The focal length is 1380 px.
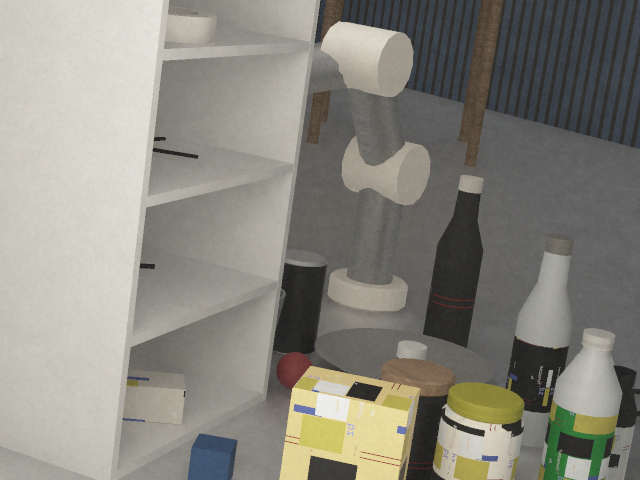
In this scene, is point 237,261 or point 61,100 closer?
point 61,100

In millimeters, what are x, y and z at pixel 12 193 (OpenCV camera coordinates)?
(-282, -43, 1265)

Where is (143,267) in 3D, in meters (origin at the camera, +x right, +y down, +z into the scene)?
(-0.188, 0.029, 1.471)

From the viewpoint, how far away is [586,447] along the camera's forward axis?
1.312 metres

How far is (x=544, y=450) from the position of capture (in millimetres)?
1345

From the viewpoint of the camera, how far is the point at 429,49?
4589mm

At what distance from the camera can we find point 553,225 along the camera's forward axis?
8.946 feet

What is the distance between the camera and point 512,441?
1.233 metres

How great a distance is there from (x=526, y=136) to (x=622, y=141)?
32.0 cm

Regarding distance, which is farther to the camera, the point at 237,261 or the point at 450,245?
the point at 450,245

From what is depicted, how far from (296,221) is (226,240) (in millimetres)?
925

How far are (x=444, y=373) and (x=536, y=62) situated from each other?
3.056 meters

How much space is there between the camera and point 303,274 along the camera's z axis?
1671 millimetres

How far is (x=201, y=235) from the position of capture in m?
1.533

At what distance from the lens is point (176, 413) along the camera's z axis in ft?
4.597

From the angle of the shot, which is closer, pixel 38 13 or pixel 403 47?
pixel 38 13

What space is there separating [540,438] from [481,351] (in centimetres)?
32.9

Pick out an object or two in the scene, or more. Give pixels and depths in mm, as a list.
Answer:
- jar [479,434]: 1222 mm
- can [300,302]: 1680 mm
